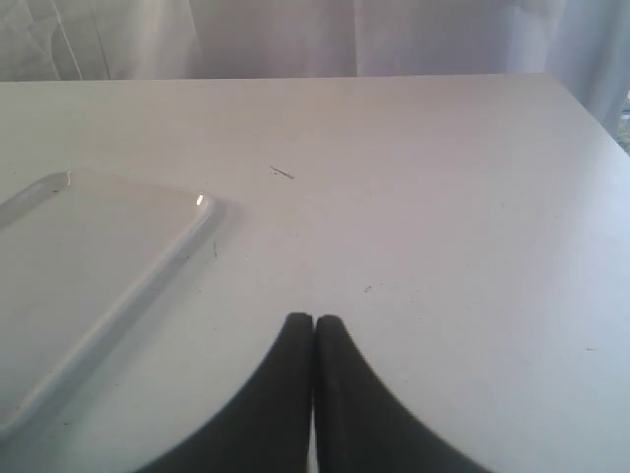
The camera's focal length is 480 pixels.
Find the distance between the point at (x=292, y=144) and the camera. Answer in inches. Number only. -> 20.8
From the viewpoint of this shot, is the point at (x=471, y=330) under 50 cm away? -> yes
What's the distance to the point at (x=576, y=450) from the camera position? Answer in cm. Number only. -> 24.0
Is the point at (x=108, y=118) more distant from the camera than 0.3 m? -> yes
